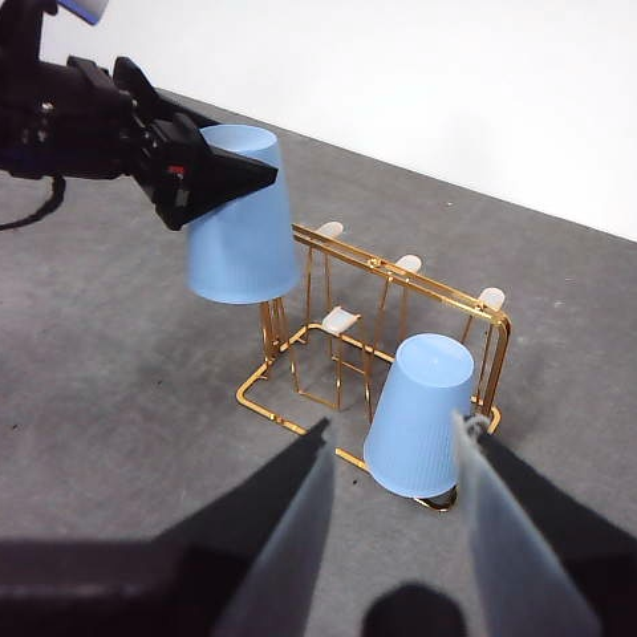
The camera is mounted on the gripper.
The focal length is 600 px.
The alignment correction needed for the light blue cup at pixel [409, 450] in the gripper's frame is 0.3 cm to the right and 17.3 cm down.
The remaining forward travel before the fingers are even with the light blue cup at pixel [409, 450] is 25.0 cm.
